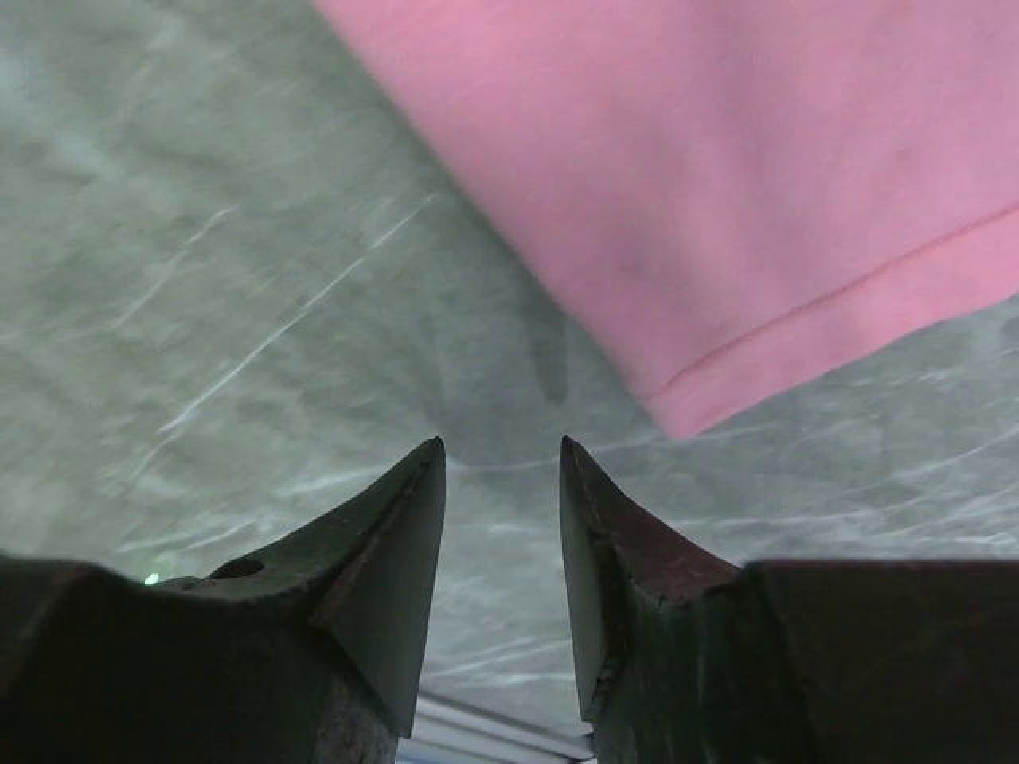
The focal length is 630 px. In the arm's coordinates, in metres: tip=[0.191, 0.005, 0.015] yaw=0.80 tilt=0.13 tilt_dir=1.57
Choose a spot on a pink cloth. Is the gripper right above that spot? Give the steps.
Pink cloth: pixel (761, 190)
Going straight down, the gripper lands at: (497, 430)
Offset right in the picture ≈ 0.051 m
Offset up in the picture ≈ 0.062 m
Picture right, in the arm's axes = (cos(yaw), sin(yaw)) = (cos(0.80), sin(0.80)) = (0.697, 0.717)
Picture up, in the arm's axes = (-sin(yaw), cos(yaw)) = (-0.717, 0.697)
Move = offset right × picture right + offset up × picture up = 0.051 × (0.697, 0.717) + 0.062 × (-0.717, 0.697) = (-0.009, 0.080) m
Target = tip + move = (0.191, 0.005) + (-0.009, 0.080) = (0.182, 0.085) m
Distance to move = √((-0.009)² + 0.080²) = 0.081 m
Lined up (within 0.02 m)? 0.081 ≥ 0.02, so no
